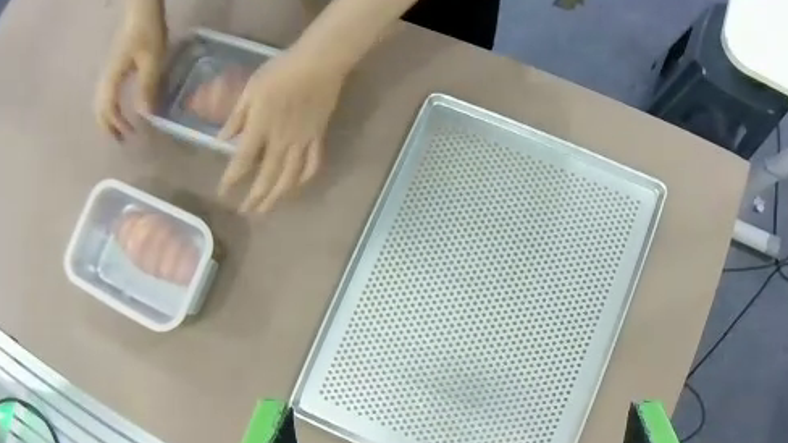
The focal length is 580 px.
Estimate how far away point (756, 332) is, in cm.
151.8
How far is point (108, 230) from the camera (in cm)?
64.9
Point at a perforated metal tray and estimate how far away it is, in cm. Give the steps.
Location: (465, 341)
Endpoints: (355, 250), (609, 354)
Size in pixels = √((609 − 355)² + (354 − 250)²) = 274 px
Physical size ≈ 30.8 cm
Distance from the camera = focal length × physical size / size in pixels = 580 × 30.8 / 274 = 65.2 cm
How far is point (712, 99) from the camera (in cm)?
124.1
